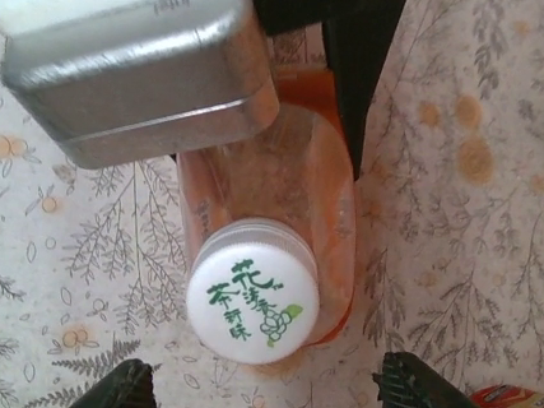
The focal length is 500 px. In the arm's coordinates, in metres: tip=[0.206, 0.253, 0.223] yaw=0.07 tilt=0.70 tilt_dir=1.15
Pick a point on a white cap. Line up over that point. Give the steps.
White cap: at (251, 296)
Spot straight below the gripper: (243, 365)
Gap right in the picture ≈ 0.000 m
Gap up in the picture ≈ 0.015 m
Picture right, in the arm's axes = (cos(yaw), sin(yaw)) = (cos(0.07), sin(0.07)) = (0.998, 0.070)
Picture up, in the arm's axes = (-sin(yaw), cos(yaw)) = (-0.070, 0.998)
Move = gap right * picture right + gap up * picture up = 0.000 * (0.998, 0.070) + 0.015 * (-0.070, 0.998) = (-0.001, 0.015) m
Target = tip + move = (0.206, 0.253) + (-0.001, 0.015) = (0.205, 0.268) m
Length of the move = sqrt((-0.001)^2 + 0.015^2) = 0.015 m
Lined up already (within 0.02 m)? 0.015 < 0.02, so yes
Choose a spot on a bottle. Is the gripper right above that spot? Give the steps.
Bottle: at (269, 199)
Spot straight below the gripper: (243, 365)
Gap right in the picture ≈ 0.022 m
Gap up in the picture ≈ 0.044 m
Picture right, in the arm's axes = (cos(yaw), sin(yaw)) = (cos(0.07), sin(0.07)) = (0.998, 0.070)
Picture up, in the arm's axes = (-sin(yaw), cos(yaw)) = (-0.070, 0.998)
Move = gap right * picture right + gap up * picture up = 0.022 * (0.998, 0.070) + 0.044 * (-0.070, 0.998) = (0.019, 0.045) m
Target = tip + move = (0.206, 0.253) + (0.019, 0.045) = (0.225, 0.298) m
Length of the move = sqrt(0.019^2 + 0.045^2) = 0.049 m
Lined up (within 0.02 m)? 0.049 >= 0.02, so no
